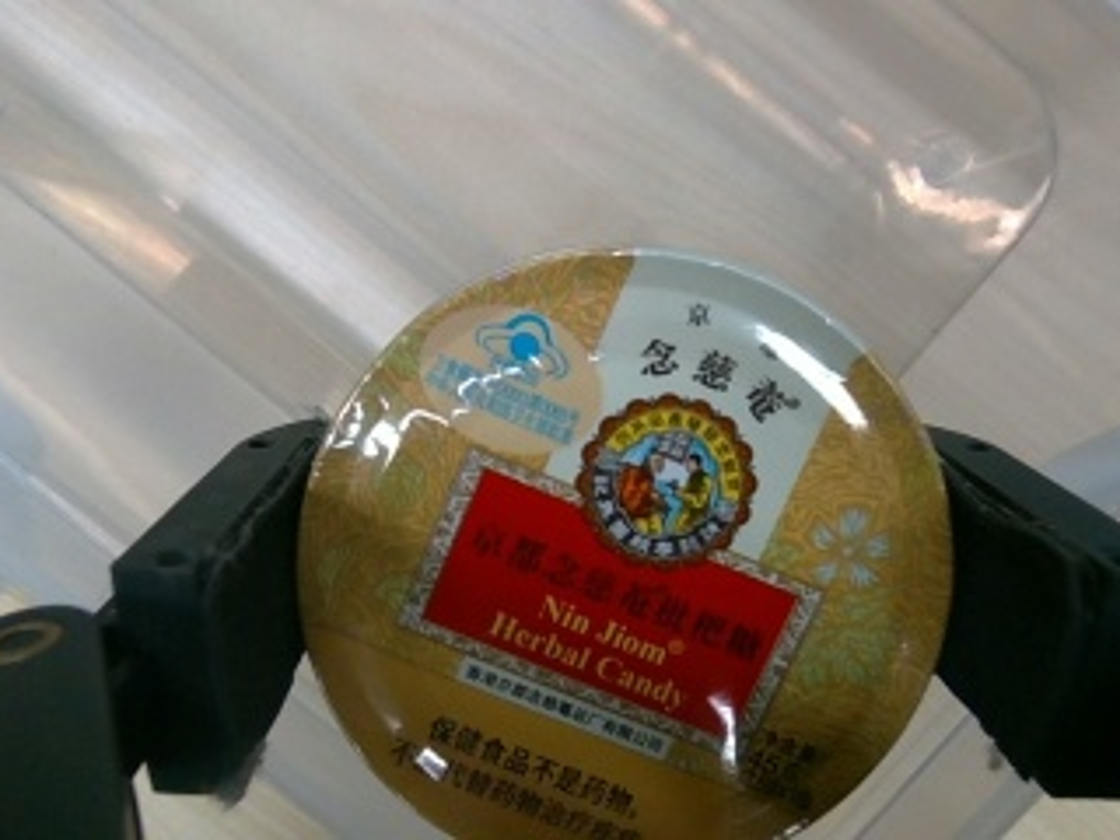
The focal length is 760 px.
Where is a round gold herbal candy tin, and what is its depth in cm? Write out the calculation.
Location: (628, 519)
Endpoints: (302, 546), (946, 546)
Apparent size = 946 - 302 = 644 px
True size ~ 6.1 cm
Distance from the camera = focal length * true size / apparent size = 760 * 6.1 / 644 = 7.2 cm
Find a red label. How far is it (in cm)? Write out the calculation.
Location: (663, 635)
Endpoints: (454, 544), (766, 669)
Apparent size = sqrt((766 - 454)**2 + (669 - 544)**2) = 336 px
True size ~ 3.1 cm
Distance from the camera = focal length * true size / apparent size = 760 * 3.1 / 336 = 7.0 cm
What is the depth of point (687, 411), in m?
0.068
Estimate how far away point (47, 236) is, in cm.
18.9
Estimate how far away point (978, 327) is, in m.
0.184
